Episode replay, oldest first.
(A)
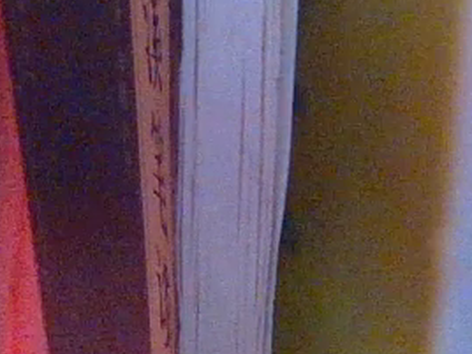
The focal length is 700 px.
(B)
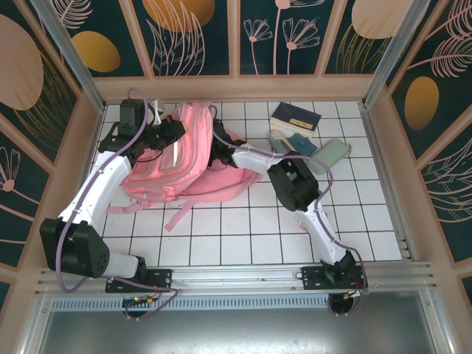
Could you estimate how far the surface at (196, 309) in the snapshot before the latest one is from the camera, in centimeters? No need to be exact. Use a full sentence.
The estimated depth of the surface at (196, 309) in the snapshot before the latest one from the camera is 7 cm.

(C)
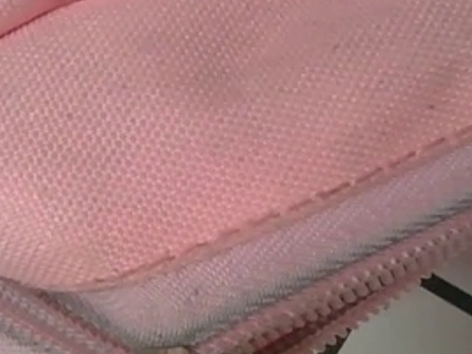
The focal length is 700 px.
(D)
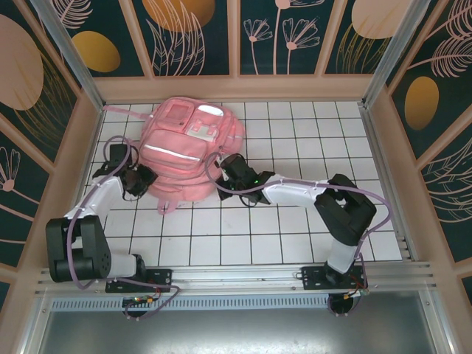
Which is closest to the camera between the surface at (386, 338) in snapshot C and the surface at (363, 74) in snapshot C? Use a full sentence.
Of the two, the surface at (386, 338) in snapshot C and the surface at (363, 74) in snapshot C, the one nearest the camera is the surface at (363, 74) in snapshot C.

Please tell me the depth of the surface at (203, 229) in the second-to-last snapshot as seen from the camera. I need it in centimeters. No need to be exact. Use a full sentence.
The range from the camera to the surface at (203, 229) in the second-to-last snapshot is 9 cm.

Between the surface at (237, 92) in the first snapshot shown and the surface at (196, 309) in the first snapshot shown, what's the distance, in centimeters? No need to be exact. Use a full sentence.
Measured point to point, the surface at (237, 92) in the first snapshot shown and the surface at (196, 309) in the first snapshot shown are 2 cm apart.

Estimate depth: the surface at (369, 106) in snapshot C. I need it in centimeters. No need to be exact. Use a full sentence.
The surface at (369, 106) in snapshot C sits 10 cm from the camera.

